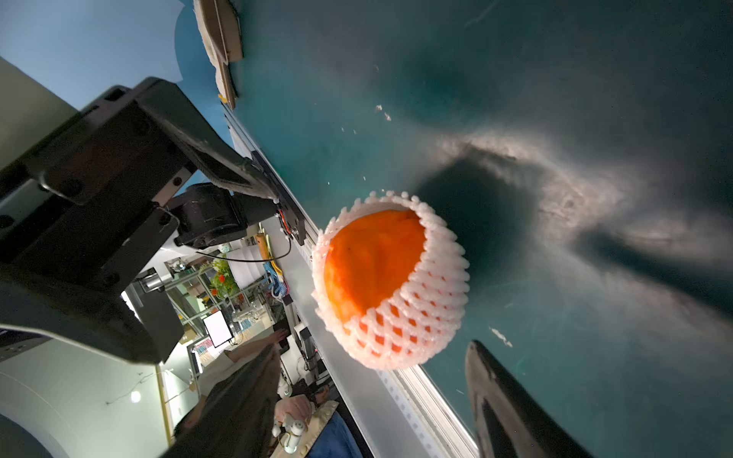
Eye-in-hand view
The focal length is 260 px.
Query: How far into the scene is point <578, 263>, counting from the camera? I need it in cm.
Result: 10.2
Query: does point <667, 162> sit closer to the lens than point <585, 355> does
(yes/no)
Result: yes
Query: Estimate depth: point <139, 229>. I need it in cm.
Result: 15.0
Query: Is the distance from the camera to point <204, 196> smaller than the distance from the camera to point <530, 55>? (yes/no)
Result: no
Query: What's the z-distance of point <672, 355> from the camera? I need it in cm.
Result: 8.9
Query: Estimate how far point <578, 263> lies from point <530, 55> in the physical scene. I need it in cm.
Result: 7.6
